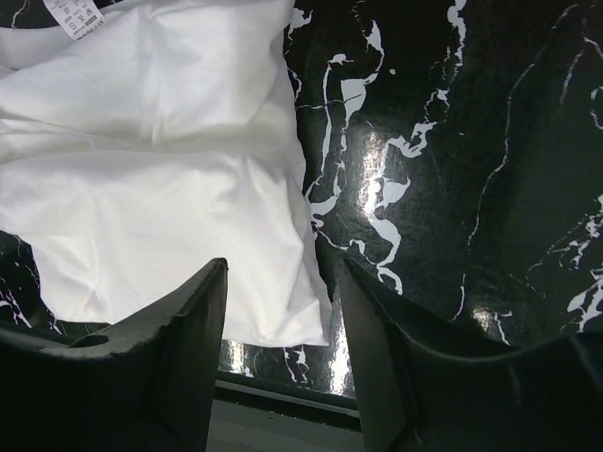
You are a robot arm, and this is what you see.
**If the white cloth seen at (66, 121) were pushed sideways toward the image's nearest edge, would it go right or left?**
left

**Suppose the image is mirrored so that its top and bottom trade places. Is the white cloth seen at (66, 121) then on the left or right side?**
left

